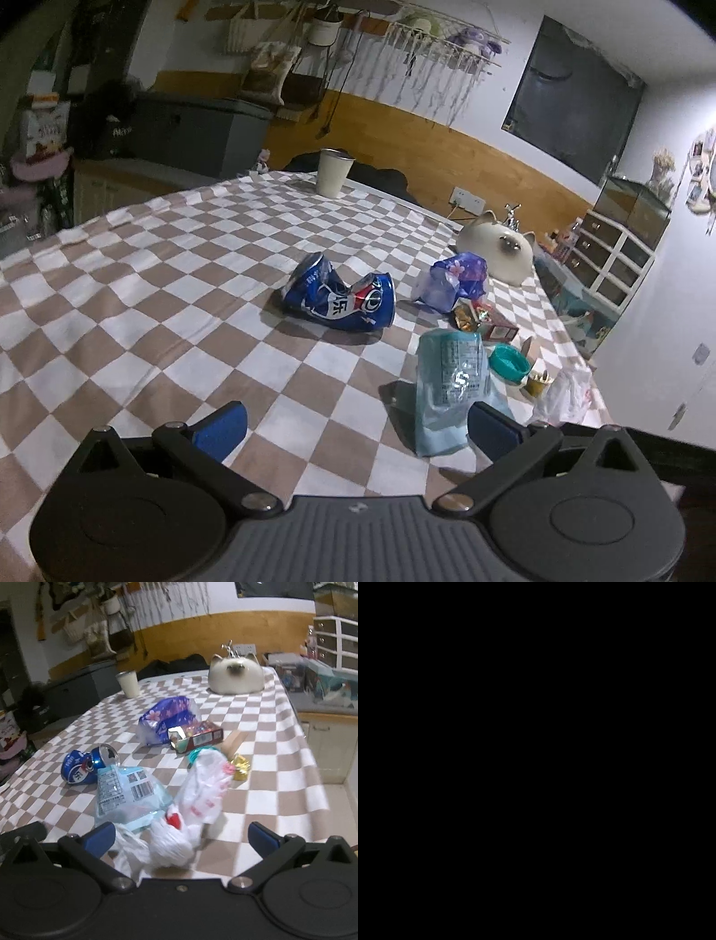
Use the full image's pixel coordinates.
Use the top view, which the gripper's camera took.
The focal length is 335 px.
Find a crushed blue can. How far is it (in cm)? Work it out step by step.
Position in the image: (339, 299)
Edge pixels: (289, 279), (395, 310)
Size in pixels = sqrt((395 - 289)^2 + (310 - 279)^2) = 110 px
True size ≈ 10.0 cm
Distance = focal length * true size / size in pixels = 335 * 10.0 / 110 = 30.5 cm
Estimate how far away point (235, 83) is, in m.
1.42
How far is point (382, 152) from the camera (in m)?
1.49
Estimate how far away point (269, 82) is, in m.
1.31
